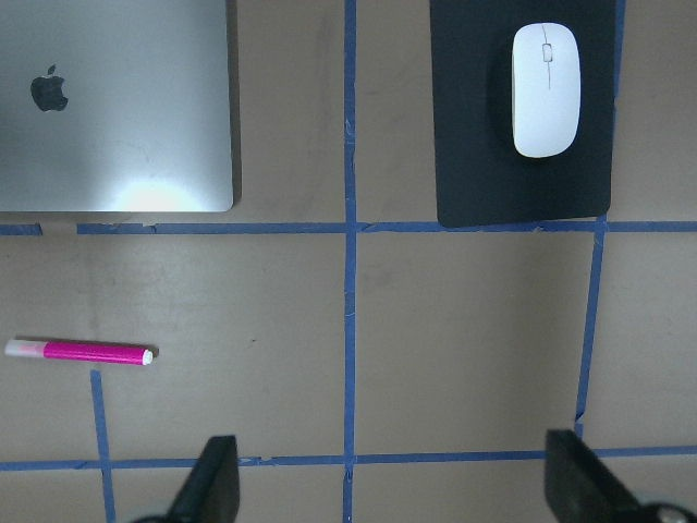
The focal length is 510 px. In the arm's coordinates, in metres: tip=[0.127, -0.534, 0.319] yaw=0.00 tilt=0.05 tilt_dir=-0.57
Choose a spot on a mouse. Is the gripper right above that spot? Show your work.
Mouse: at (546, 75)
Going straight down, the gripper lands at: (350, 275)
Error right in the picture ≈ 0.165 m
Error up in the picture ≈ 0.172 m
Picture right, in the arm's axes = (cos(yaw), sin(yaw)) = (cos(0.00), sin(0.00)) = (1.000, 0.000)
Picture up, in the arm's axes = (-sin(yaw), cos(yaw)) = (0.000, 1.000)
Move = error right · picture right + error up · picture up = 0.165 · (1.000, 0.000) + 0.172 · (0.000, 1.000) = (0.165, 0.172) m
Target = tip + move = (0.127, -0.534) + (0.165, 0.172) = (0.292, -0.362) m
Distance to move = √(0.165² + 0.172²) = 0.238 m
Lined up (within 0.02 m)? 0.238 ≥ 0.02, so no
